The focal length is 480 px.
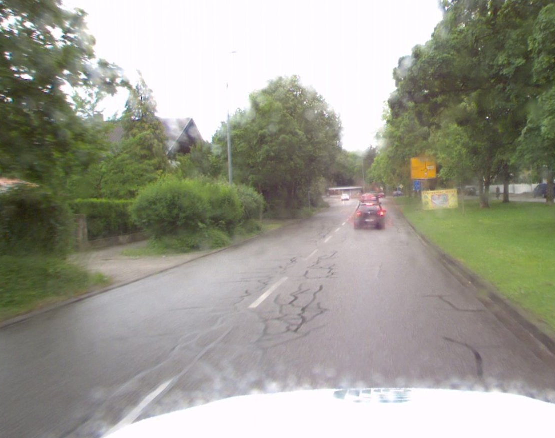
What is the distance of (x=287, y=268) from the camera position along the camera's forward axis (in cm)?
1152

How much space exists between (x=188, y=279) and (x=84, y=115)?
4326 millimetres

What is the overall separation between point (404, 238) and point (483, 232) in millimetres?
3221

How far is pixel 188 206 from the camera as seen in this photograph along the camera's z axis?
19.2 metres

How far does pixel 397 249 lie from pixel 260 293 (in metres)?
7.90

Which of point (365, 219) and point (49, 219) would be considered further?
point (365, 219)

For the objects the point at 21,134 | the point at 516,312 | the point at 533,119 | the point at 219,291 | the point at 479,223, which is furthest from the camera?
the point at 479,223

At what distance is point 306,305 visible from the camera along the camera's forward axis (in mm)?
7190

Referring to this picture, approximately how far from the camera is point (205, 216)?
2010 centimetres

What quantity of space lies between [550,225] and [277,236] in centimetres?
1239

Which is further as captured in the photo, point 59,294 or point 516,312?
point 59,294

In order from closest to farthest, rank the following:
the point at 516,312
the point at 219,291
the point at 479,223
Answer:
1. the point at 516,312
2. the point at 219,291
3. the point at 479,223

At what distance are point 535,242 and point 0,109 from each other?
1218cm

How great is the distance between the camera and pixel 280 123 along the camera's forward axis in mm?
39253

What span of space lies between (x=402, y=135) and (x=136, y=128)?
27.7m

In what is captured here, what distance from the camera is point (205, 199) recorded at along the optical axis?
19.9m

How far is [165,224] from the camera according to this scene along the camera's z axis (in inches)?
751

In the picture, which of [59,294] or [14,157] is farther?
[14,157]

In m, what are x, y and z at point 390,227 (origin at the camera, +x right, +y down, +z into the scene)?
(6.60, 0.46, 26.80)

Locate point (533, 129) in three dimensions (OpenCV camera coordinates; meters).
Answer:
(7.65, -2.62, 13.21)

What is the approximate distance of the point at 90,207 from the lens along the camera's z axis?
20068 mm

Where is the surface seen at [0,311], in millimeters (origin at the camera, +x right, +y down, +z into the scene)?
(-4270, 1441, 8736)

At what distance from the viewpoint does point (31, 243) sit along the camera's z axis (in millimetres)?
11614
